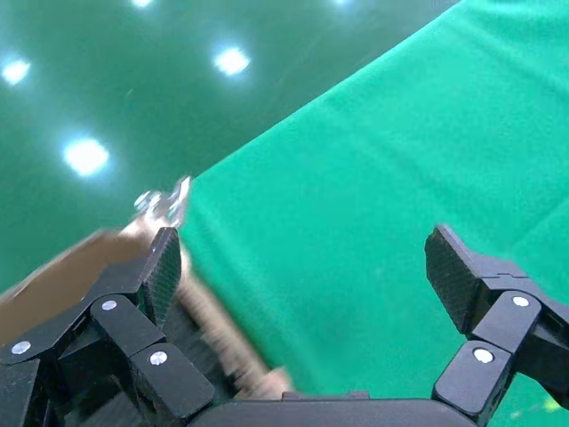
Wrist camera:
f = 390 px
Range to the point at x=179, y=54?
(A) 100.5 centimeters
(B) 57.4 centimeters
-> (B)
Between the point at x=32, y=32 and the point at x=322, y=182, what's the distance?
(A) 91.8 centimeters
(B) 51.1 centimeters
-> (B)
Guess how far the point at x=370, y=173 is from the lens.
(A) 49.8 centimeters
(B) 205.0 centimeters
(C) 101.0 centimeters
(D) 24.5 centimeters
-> (A)
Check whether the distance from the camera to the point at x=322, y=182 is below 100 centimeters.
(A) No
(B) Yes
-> (B)
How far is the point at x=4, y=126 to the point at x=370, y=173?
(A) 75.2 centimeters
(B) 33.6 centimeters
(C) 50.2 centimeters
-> (C)
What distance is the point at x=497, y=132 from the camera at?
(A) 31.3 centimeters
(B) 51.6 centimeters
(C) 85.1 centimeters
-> (B)
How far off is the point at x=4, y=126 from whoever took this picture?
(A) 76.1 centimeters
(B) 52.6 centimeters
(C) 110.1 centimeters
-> (B)
